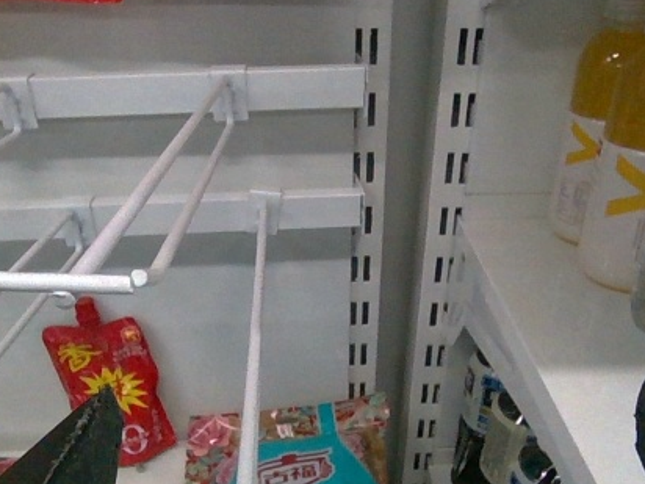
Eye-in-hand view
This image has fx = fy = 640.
Q1. distance from camera to the point at x=489, y=310 (centimeters)? No need to be exact. Number only.
A1. 46

Q2. distance from camera to the point at x=318, y=36 (centimeters)? No need to be exact. Number only.
A2. 48

Q3. distance from camera to the point at x=622, y=375 (centimeters)? No need to be exact. Number only.
A3. 36

Q4. distance from camera to the point at x=335, y=278 (centimeters)? No need to be exact. Number only.
A4. 58

Q5. distance from camera to the point at x=248, y=79 (centimeters)? No need to be exact. Number only.
A5. 45

